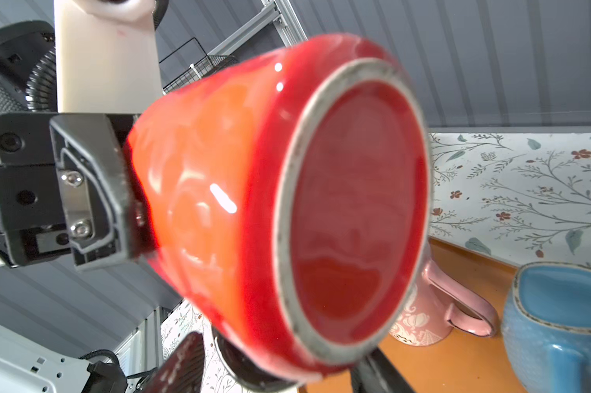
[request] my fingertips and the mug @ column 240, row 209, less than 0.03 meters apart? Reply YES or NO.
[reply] NO.
